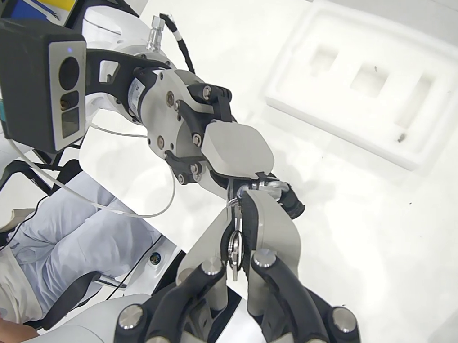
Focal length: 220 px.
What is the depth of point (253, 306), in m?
0.093
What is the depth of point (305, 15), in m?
0.391
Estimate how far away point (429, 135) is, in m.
0.337
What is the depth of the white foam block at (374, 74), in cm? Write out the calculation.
Real size ≈ 21.7 cm
Edges: (345, 139), (398, 24)
Size in the image = √((398 - 345)² + (139 - 24)²) = 127 px
Distance = focal length · real size / size in the image = 220 · 21.7 / 127 = 37.6 cm
